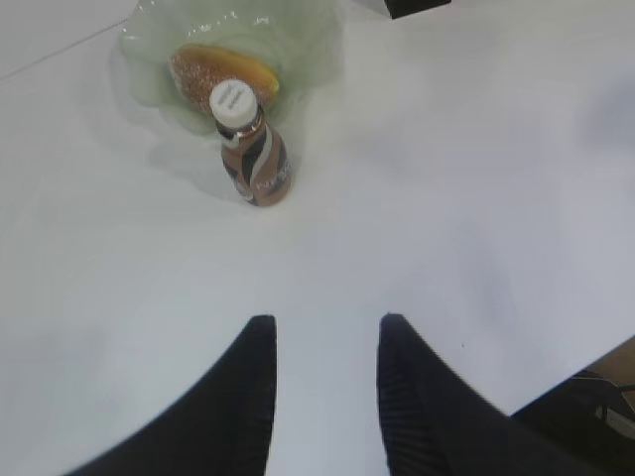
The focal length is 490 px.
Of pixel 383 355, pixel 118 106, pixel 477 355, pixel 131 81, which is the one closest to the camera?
pixel 383 355

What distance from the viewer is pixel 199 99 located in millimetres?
490

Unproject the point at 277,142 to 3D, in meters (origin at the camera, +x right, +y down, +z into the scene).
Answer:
(-0.035, -0.068, 0.417)

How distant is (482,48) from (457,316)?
29.8 cm

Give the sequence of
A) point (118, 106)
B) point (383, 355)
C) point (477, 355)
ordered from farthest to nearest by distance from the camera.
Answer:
point (118, 106) > point (477, 355) > point (383, 355)

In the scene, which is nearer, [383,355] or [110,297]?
[383,355]

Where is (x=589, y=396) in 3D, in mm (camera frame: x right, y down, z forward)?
(520, 334, 942)

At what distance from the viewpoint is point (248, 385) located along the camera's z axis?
0.086 metres

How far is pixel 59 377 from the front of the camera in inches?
17.95

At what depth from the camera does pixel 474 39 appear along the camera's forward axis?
547 millimetres

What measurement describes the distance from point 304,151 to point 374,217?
0.104 metres

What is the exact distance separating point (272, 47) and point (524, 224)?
0.330 m

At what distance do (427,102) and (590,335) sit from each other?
0.908 ft

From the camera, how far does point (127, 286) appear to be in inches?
18.85

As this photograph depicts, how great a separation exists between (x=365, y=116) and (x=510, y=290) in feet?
0.749

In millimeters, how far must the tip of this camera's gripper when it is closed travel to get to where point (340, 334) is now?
344

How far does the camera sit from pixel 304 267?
47.7 centimetres

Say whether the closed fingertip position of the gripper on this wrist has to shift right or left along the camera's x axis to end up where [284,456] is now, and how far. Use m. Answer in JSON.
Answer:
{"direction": "left", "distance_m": 0.032}

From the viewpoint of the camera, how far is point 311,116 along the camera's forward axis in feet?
1.728

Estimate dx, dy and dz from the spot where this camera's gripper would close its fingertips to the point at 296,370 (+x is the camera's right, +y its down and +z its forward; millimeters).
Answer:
(-22, 104, 327)

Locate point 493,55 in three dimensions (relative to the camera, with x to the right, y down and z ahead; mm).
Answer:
(193, -183, 539)

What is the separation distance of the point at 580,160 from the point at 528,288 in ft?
0.480

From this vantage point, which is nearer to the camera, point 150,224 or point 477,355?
point 477,355

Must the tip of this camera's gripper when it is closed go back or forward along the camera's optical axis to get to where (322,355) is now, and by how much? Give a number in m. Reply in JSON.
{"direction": "forward", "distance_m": 0.330}

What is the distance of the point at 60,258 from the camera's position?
490mm

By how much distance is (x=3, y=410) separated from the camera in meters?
0.449
